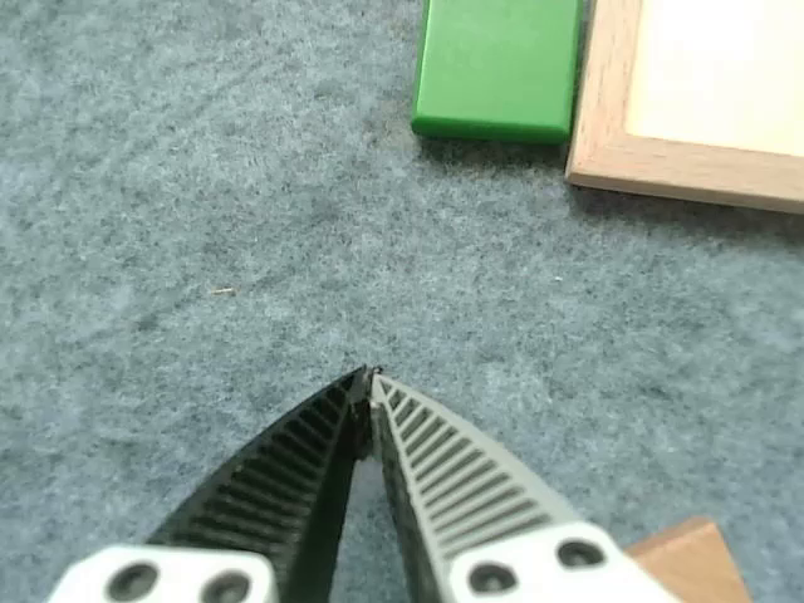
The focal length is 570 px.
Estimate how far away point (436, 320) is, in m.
0.132
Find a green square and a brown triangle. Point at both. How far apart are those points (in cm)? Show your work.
Green square: at (499, 65), depth ~ 12.5 cm
Brown triangle: at (685, 558), depth ~ 11.3 cm
Offset in the image plane ~ 10.9 cm
Depth offset = 12.5 - 11.3 = 1.2 cm
Distance = sqrt(offset in the image plane**2 + depth offset**2) = sqrt(10.9**2 + 1.2**2) = 11.0 cm
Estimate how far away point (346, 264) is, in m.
0.135
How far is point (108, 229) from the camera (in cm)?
14.1
